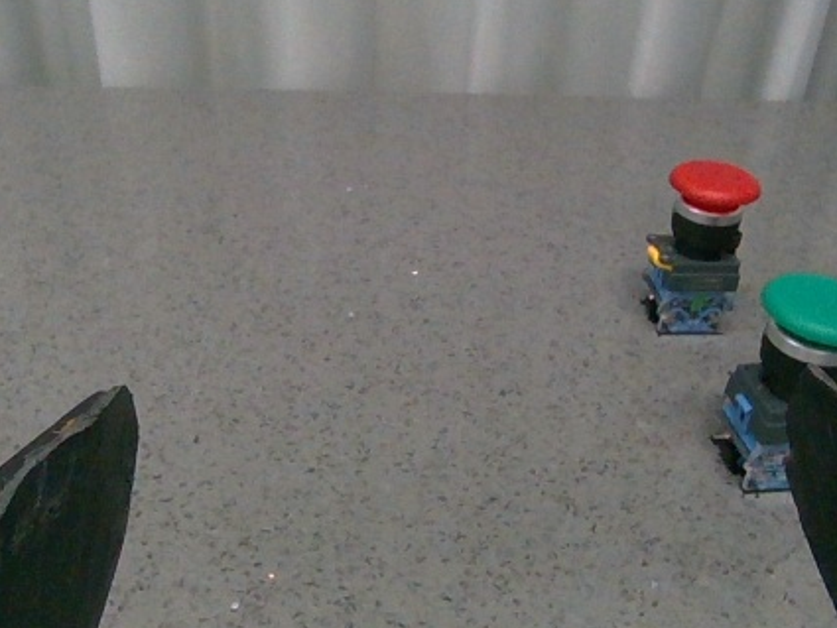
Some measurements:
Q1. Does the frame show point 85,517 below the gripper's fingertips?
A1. yes

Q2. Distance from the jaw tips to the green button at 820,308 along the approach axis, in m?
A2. approx. 0.139 metres

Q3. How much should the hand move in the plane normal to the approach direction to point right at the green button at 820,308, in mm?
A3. right 141 millimetres, down 82 millimetres

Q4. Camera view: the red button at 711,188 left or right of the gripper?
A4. right

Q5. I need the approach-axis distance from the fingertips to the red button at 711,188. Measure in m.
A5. approx. 0.227 metres

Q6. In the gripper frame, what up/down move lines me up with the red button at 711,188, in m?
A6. down 0.080 metres

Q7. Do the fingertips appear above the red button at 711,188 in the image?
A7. no

